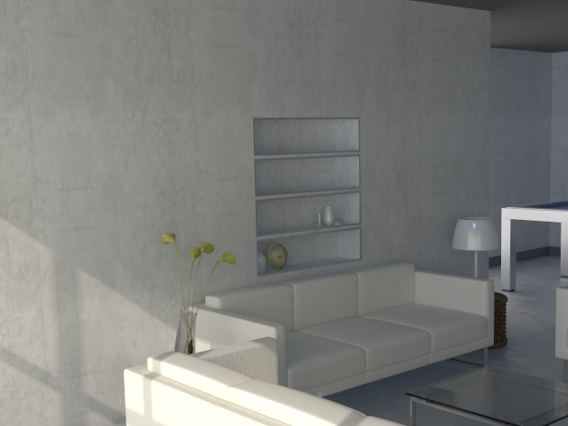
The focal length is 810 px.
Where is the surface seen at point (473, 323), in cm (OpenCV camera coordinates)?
(120, 71, 517)

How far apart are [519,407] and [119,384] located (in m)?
2.13

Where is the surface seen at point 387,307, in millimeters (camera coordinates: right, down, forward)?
(710, 645, 5543)

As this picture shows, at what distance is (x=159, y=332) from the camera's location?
4634 mm

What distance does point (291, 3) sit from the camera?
5.15m

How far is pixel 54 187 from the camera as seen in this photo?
13.7 ft

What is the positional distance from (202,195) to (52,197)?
0.93 m

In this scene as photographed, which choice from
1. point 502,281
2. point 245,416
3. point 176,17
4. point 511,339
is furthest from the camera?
point 502,281

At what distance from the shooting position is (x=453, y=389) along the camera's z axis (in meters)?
4.32

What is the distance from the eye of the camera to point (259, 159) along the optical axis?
504 centimetres

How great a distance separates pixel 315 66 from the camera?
5.31 meters

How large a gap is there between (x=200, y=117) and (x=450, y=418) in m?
2.21

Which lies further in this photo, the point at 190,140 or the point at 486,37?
the point at 486,37

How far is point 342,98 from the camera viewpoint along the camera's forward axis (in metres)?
5.48

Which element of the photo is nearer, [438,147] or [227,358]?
[227,358]

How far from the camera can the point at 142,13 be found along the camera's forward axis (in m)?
4.46

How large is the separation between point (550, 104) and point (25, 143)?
762 cm

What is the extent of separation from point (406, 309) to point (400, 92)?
61.3 inches

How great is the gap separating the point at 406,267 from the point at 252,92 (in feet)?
5.45

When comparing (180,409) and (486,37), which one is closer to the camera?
(180,409)

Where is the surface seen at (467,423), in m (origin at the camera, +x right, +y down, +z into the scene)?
(0.98, 1.13, 4.34)

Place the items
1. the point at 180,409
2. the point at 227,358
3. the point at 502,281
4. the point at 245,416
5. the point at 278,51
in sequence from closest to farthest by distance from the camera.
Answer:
the point at 245,416, the point at 180,409, the point at 227,358, the point at 278,51, the point at 502,281

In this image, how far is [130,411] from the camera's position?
339 cm
